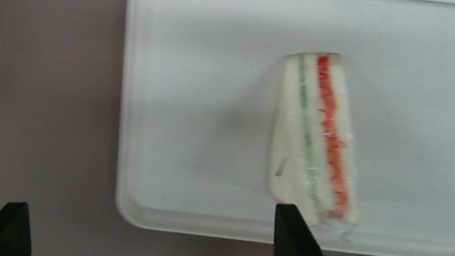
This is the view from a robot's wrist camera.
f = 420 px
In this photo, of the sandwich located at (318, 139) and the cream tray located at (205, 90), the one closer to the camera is the sandwich.
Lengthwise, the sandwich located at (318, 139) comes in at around 5.9 inches.
